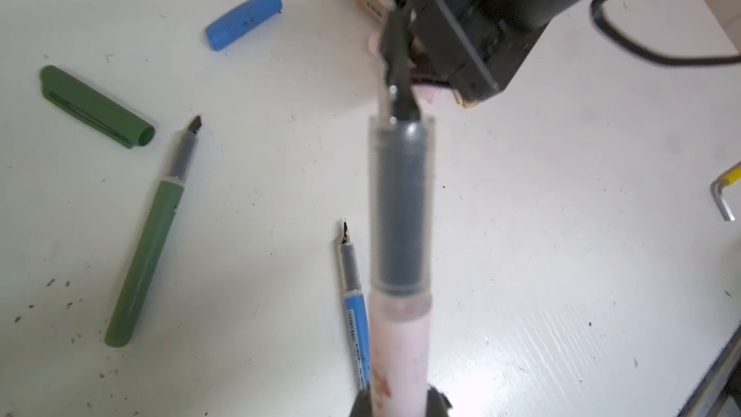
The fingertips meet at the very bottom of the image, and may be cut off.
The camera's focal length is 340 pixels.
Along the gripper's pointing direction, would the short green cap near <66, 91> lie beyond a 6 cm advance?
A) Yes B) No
A)
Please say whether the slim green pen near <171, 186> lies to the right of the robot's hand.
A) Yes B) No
B)
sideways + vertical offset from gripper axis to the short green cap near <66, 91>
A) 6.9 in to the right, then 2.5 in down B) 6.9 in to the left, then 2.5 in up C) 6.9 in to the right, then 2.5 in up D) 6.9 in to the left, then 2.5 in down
B)
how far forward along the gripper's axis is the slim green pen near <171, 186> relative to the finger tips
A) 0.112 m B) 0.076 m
A)
